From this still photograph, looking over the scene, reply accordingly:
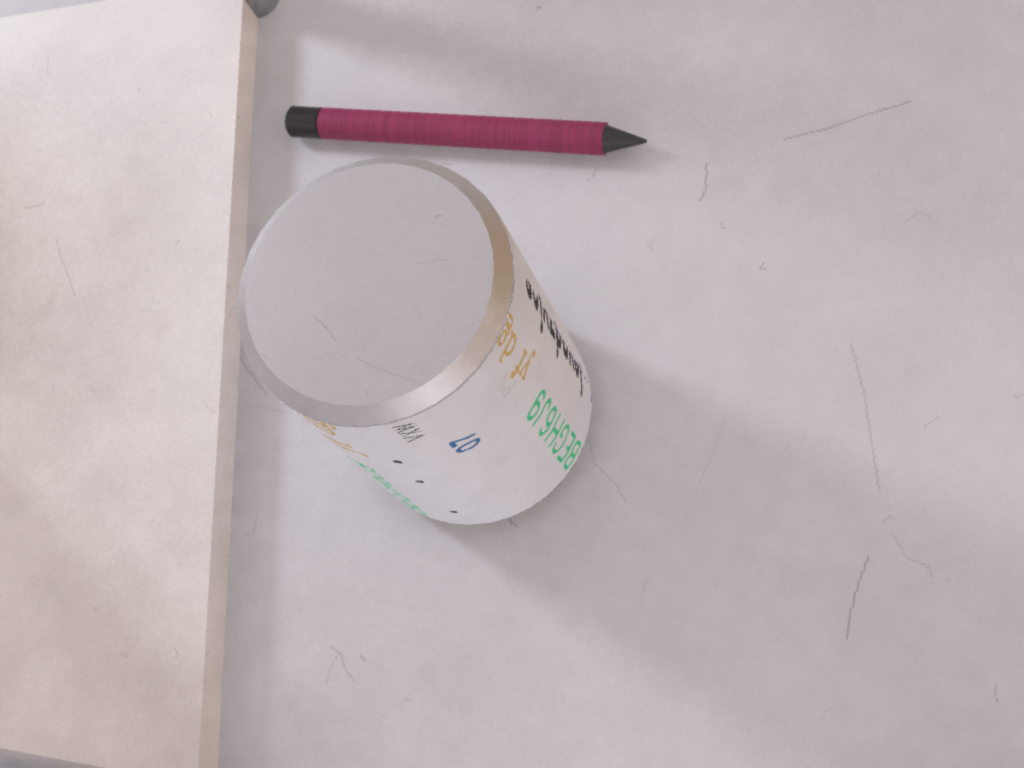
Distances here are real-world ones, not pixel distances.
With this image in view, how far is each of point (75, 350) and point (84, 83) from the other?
105 mm

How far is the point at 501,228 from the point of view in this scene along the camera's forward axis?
37.6cm

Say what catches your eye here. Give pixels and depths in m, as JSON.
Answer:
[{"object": "can", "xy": [416, 339], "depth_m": 0.367}]

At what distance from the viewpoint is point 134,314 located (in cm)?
50.5

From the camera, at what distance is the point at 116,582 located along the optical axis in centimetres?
47.3

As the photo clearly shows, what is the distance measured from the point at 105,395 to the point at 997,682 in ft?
0.961

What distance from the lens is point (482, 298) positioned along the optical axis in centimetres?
36.7

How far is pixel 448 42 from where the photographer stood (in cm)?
52.6

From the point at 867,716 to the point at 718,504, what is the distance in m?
0.075

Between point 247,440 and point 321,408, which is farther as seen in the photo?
point 247,440

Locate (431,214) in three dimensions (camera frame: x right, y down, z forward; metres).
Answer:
(-0.020, -0.043, 0.378)

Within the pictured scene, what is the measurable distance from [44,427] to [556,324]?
18.7 centimetres

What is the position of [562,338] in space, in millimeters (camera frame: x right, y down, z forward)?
(14, -13, 428)

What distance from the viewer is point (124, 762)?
17.82 inches

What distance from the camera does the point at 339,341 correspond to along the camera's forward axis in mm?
372

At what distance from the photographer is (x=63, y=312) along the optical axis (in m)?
0.512

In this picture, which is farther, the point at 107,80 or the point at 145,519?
the point at 107,80

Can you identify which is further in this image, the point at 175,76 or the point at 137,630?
the point at 175,76
